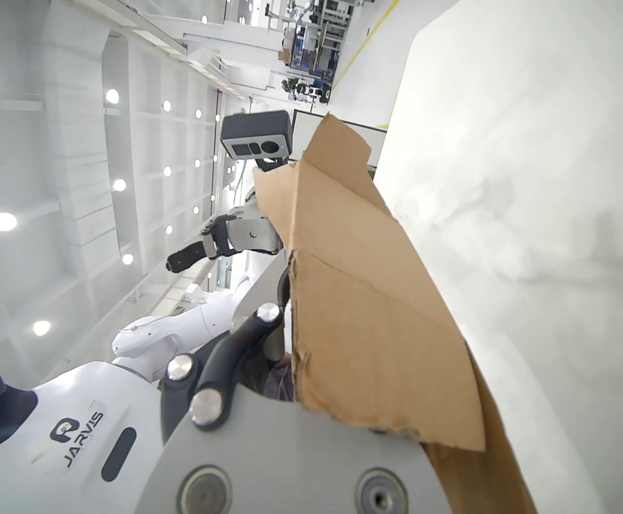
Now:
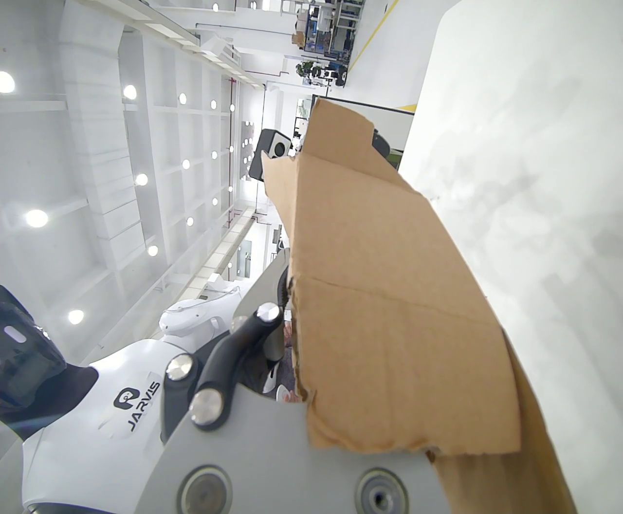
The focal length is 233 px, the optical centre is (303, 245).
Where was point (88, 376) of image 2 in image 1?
[28, 402]
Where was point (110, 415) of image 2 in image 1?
[45, 448]
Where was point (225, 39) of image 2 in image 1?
[212, 51]
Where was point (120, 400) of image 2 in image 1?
[58, 432]
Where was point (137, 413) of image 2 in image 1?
[75, 447]
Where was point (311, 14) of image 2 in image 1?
[298, 33]
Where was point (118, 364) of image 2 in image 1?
[63, 388]
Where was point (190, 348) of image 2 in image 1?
[146, 371]
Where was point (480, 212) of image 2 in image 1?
[447, 234]
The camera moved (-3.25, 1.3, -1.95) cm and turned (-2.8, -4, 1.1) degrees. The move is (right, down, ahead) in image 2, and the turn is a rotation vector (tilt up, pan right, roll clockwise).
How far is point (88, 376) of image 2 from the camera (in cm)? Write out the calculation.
Same point in image 1: (28, 402)
Lens distortion: too large to triangulate
Depth by eye ≈ 35.7 cm
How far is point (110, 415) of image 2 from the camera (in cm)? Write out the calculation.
Same point in image 1: (45, 448)
Lens distortion: too large to triangulate
Depth by eye ≈ 30.0 cm
